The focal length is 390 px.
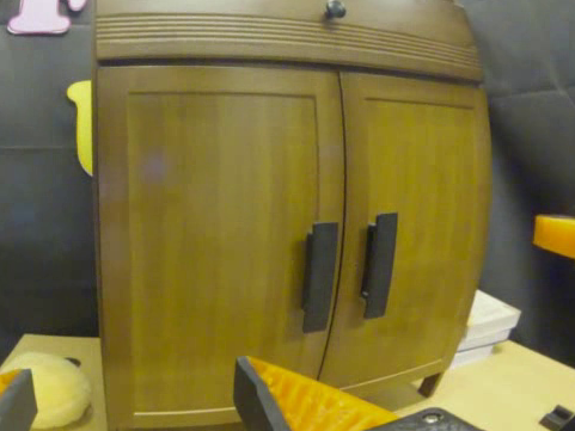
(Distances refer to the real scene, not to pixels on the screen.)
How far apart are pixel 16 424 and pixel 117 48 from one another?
35.3 cm

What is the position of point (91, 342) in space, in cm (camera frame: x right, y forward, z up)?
(-42.4, 76.1, -35.1)

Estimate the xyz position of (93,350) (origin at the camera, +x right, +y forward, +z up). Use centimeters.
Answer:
(-39.6, 72.2, -35.6)

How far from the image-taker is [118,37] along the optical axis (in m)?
0.303

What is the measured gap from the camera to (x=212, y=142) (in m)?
0.356

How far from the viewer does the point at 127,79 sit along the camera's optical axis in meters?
0.314

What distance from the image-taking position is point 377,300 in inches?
17.03

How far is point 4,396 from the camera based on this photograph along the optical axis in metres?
0.094

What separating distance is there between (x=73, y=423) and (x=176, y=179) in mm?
453

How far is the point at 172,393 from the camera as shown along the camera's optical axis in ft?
1.245

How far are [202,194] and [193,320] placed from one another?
149mm

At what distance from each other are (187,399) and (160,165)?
302 millimetres

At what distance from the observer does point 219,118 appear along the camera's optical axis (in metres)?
0.356

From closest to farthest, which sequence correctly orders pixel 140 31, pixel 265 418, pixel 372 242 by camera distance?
pixel 265 418 → pixel 140 31 → pixel 372 242

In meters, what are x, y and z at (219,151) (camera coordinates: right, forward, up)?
(-0.065, 0.360, 0.071)

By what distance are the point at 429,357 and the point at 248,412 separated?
48.6cm

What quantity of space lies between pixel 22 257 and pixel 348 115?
2.592 feet

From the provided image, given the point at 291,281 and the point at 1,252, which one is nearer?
the point at 291,281

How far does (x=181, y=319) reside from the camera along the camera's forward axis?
14.55 inches

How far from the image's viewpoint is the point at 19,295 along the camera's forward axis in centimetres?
73.5

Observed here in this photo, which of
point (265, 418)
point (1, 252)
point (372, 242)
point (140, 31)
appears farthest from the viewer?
point (1, 252)

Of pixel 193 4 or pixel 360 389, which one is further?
pixel 360 389
